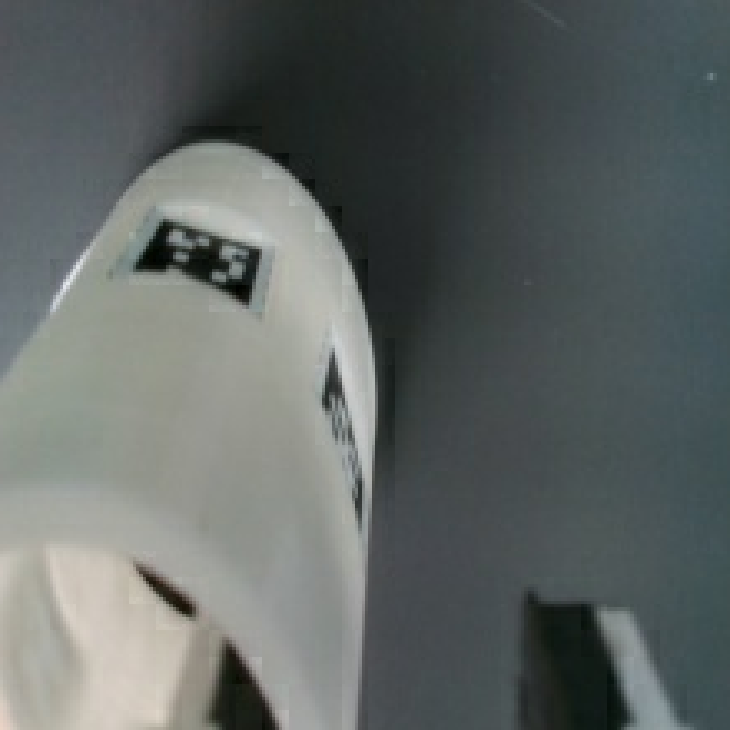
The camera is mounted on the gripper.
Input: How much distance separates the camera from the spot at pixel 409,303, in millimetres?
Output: 157 millimetres
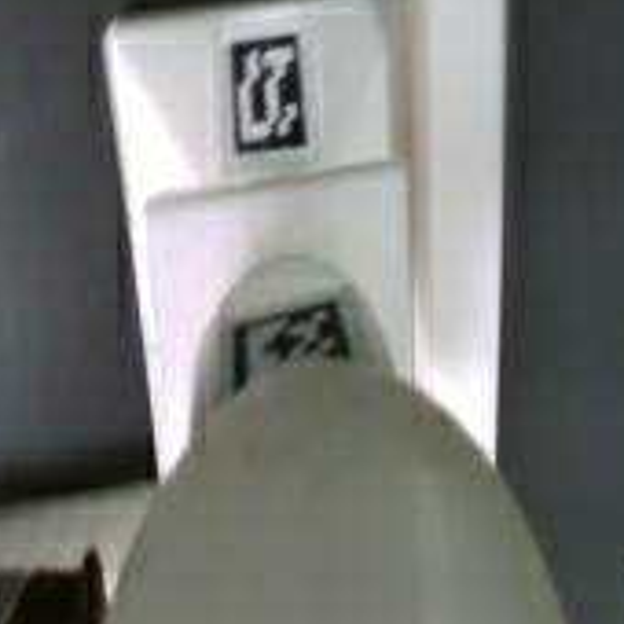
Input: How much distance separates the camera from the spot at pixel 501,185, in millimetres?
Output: 159 millimetres
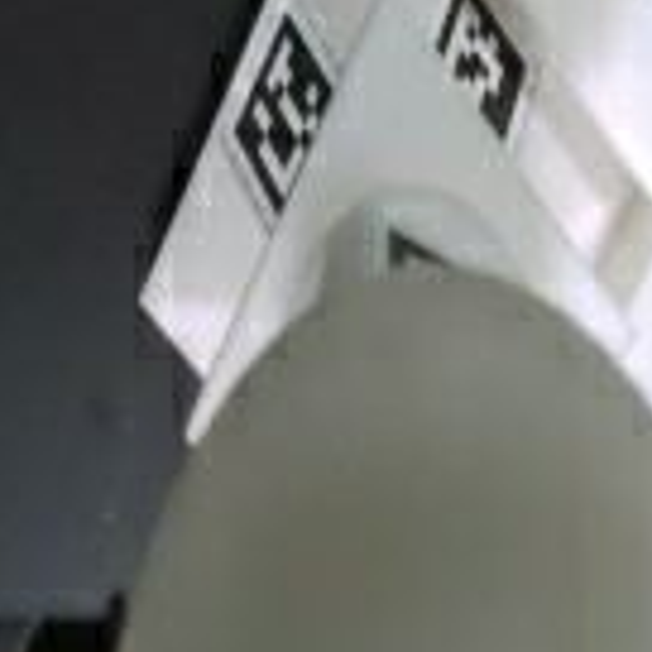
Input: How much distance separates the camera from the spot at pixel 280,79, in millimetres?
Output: 172 millimetres
